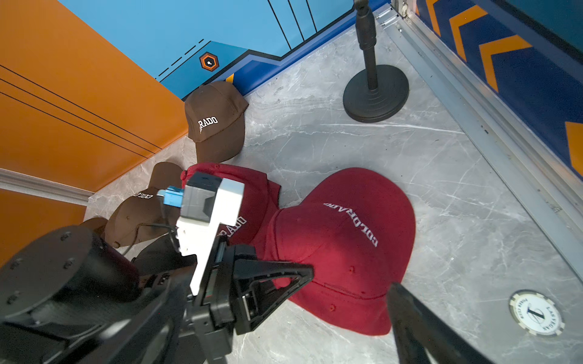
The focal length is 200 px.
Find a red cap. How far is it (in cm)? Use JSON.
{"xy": [349, 230], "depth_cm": 23.1}
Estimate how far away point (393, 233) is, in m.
0.278
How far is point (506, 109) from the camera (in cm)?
33.0
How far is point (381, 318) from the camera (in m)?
0.223
